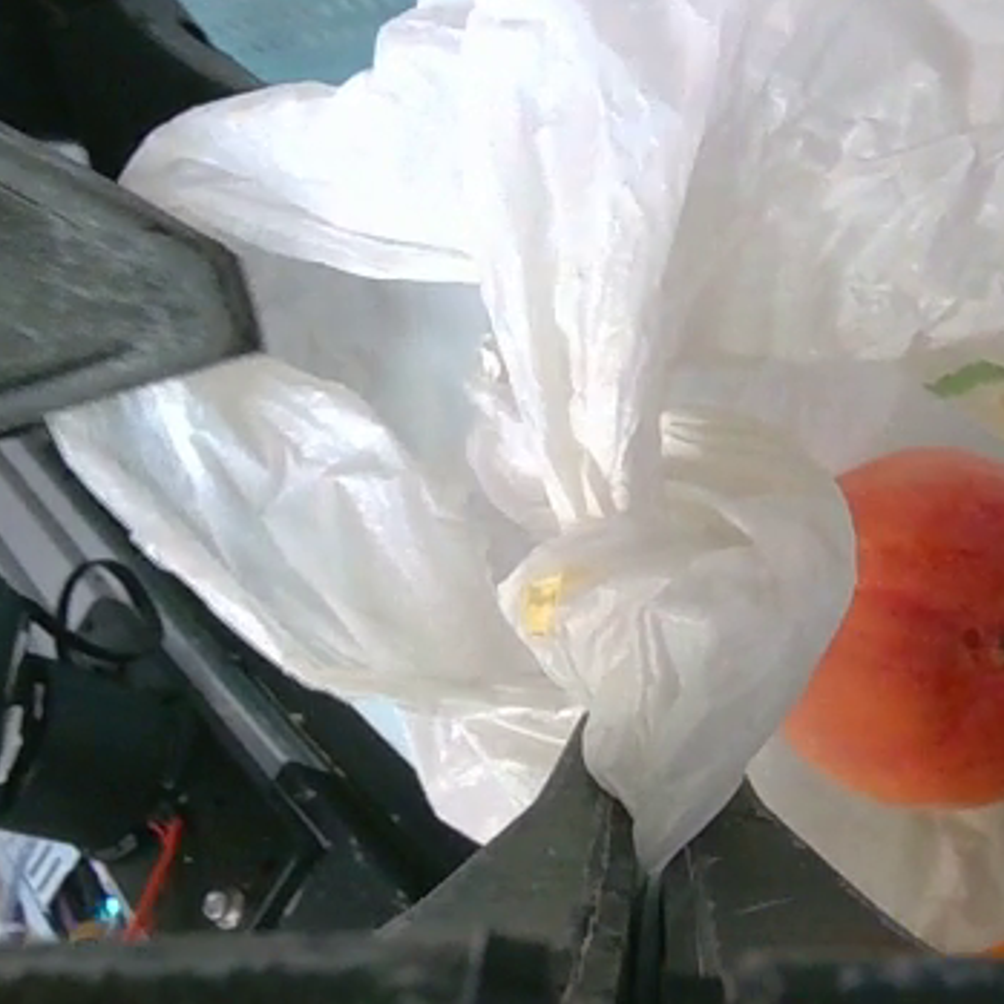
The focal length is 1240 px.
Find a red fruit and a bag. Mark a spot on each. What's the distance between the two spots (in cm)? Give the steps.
Red fruit: at (922, 720), depth ≈ 27.3 cm
Bag: at (795, 182), depth ≈ 12.8 cm
Gap across the image ≈ 8.4 cm
Depth gap = 27.3 - 12.8 = 14.5 cm
Distance = sqrt(gap across the image^2 + depth gap^2) = sqrt(8.4^2 + 14.5^2) = 16.8 cm
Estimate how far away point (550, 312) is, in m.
0.128
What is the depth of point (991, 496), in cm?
27.9
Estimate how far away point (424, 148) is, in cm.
13.9
